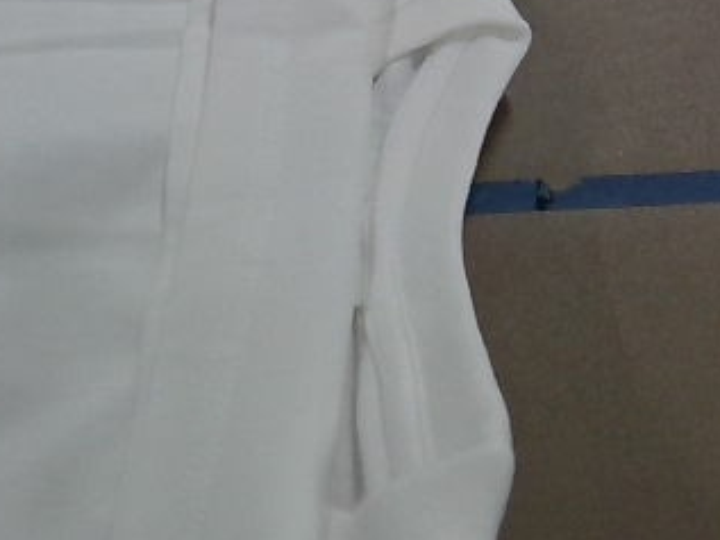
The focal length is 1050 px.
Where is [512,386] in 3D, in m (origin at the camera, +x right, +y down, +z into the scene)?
(0.038, 0.029, 0.263)

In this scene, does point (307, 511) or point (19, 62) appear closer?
point (307, 511)

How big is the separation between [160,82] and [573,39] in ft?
0.40

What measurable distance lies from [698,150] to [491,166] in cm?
5.7

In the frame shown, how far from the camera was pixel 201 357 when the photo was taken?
26.0 cm

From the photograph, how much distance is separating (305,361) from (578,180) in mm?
93

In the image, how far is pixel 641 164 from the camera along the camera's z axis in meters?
0.29

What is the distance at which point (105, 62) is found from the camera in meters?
0.31

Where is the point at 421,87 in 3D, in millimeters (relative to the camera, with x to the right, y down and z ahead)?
(17, -51, 289)

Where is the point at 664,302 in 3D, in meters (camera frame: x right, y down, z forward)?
(0.078, 0.008, 0.271)

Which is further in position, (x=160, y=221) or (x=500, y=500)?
(x=160, y=221)

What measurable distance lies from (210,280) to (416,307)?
55mm

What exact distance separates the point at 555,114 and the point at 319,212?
0.253ft

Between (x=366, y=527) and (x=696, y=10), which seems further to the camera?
(x=696, y=10)

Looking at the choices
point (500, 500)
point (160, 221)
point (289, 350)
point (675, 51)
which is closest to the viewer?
point (500, 500)

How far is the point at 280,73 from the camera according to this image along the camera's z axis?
294 millimetres

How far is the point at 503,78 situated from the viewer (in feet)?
0.94

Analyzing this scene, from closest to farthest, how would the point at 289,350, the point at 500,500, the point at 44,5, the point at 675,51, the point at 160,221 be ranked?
the point at 500,500 < the point at 289,350 < the point at 160,221 < the point at 675,51 < the point at 44,5

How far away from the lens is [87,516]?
25.1 cm

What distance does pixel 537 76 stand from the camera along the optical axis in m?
0.30

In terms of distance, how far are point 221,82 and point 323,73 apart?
0.03 meters

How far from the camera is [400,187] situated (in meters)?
0.27

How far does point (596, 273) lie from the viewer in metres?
0.28
